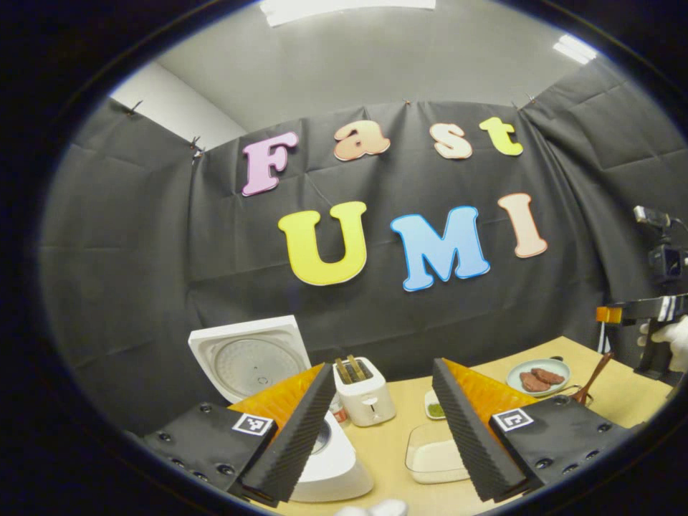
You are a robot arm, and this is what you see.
The camera is separated from the white toaster located at (365,391) by 19 inches.
From where the picture was taken, the point at (438,188) is about 33 inches away.
Along the camera's viewing axis, the pale plate located at (538,377) is 16 inches out.
